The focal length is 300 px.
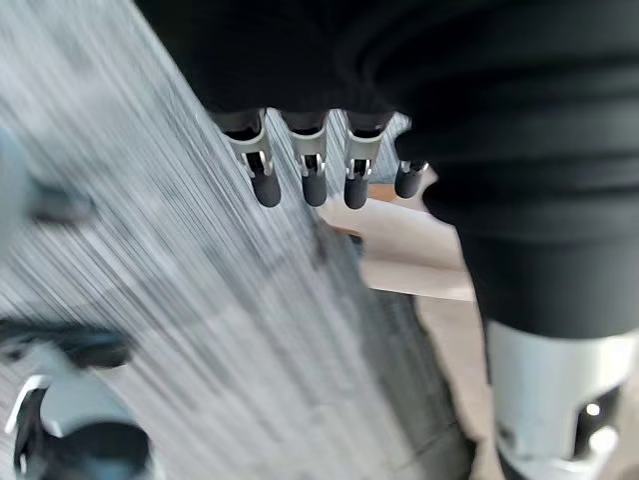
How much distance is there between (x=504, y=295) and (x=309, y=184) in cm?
13.4

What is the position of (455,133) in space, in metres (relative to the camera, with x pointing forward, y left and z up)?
(0.055, -0.023, 0.021)

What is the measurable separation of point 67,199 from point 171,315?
263 millimetres

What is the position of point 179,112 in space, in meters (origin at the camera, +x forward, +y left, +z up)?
(0.513, 0.252, 0.231)

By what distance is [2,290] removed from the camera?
47.5 centimetres

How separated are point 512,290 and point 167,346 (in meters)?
0.686

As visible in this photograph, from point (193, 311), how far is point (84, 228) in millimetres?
236

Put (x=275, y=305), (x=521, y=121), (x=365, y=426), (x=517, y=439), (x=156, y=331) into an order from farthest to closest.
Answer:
(x=365, y=426)
(x=275, y=305)
(x=156, y=331)
(x=517, y=439)
(x=521, y=121)

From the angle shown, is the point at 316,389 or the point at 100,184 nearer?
the point at 100,184

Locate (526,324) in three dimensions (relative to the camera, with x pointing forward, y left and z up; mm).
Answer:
(61, -40, -15)

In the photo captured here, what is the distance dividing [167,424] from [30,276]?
15.65 inches

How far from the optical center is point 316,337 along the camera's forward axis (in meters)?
0.767

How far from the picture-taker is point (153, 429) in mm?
645

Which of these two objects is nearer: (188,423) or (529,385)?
(529,385)

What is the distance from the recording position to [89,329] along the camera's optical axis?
546 mm

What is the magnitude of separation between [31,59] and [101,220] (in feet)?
0.790

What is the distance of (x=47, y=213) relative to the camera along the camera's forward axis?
1.544ft

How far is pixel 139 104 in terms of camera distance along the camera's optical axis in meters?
0.487

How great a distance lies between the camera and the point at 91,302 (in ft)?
1.756

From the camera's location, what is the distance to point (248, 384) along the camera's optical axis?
717mm

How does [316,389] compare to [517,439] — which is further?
[316,389]

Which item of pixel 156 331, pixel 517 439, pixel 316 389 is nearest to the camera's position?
pixel 517 439

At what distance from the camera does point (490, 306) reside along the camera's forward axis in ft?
0.220
